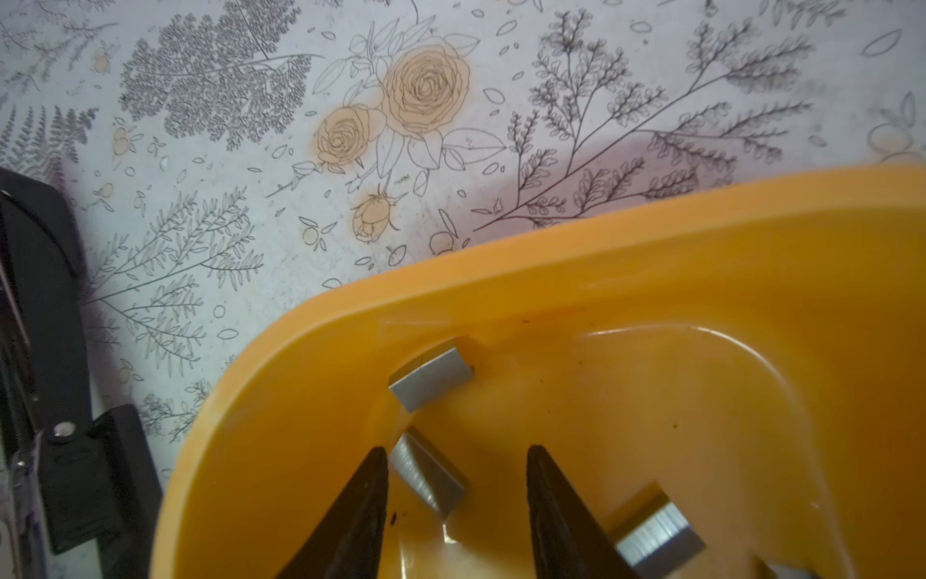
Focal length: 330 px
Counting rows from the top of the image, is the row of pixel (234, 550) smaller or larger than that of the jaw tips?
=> larger
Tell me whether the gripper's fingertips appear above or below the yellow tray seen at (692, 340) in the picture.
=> below
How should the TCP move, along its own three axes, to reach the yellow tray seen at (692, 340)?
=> right 7.2 centimetres, up 2.9 centimetres, forward 1.7 centimetres
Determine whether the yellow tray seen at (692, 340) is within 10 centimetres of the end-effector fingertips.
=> yes
